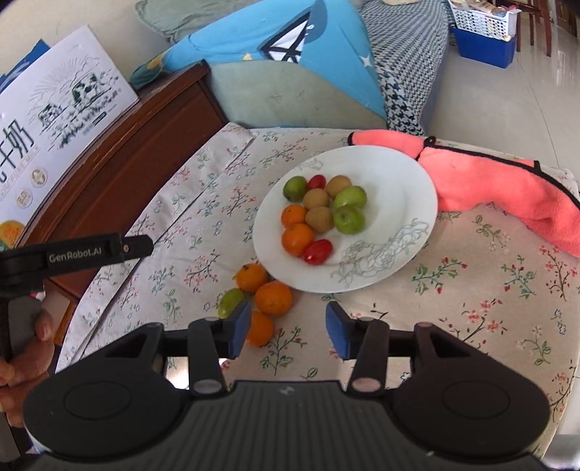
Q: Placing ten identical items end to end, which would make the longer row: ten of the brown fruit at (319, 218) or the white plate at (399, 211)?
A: The white plate
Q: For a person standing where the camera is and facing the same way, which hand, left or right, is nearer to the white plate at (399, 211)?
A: Right
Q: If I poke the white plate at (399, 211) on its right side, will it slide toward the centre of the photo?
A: Yes
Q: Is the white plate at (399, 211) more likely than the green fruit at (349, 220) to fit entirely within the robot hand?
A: No
